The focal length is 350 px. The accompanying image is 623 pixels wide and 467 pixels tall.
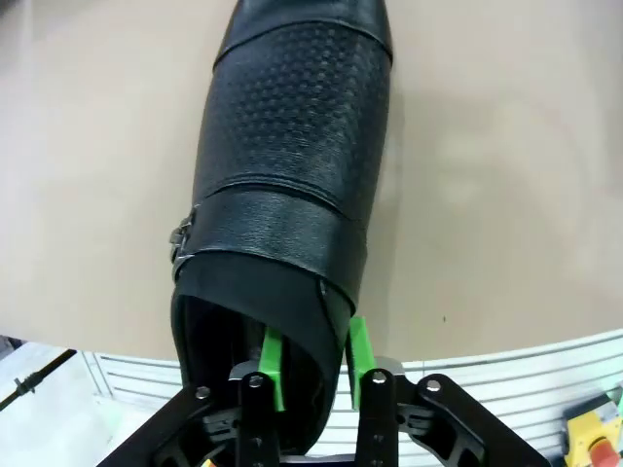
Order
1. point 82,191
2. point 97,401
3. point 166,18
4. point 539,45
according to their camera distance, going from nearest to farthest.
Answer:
point 539,45 < point 166,18 < point 82,191 < point 97,401

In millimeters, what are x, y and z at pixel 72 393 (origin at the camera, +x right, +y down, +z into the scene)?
(-492, 313, 556)

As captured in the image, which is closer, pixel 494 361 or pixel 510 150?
pixel 510 150

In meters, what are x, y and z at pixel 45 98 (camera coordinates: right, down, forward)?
(-0.209, -0.111, 0.203)

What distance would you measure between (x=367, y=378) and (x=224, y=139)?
0.311ft

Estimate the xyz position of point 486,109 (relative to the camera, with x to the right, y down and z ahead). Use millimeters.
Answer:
(89, -67, 157)

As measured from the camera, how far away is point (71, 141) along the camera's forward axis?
0.208m

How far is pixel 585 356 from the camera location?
0.319m

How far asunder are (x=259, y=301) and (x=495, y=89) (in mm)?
155

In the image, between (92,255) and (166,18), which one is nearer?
(166,18)

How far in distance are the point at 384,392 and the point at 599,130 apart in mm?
182

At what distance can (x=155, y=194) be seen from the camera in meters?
0.206

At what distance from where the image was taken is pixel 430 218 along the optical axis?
18.0cm

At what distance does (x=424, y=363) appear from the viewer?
14.11 inches

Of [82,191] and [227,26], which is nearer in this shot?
[227,26]

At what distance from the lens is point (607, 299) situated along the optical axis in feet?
0.558

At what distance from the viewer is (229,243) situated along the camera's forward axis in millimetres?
101

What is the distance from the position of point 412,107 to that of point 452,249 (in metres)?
0.078

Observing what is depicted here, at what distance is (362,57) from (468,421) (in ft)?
0.447

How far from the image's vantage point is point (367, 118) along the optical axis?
0.131m

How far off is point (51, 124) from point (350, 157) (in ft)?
0.782

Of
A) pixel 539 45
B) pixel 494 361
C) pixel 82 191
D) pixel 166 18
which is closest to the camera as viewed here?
pixel 539 45

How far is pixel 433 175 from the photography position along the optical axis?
0.568 ft
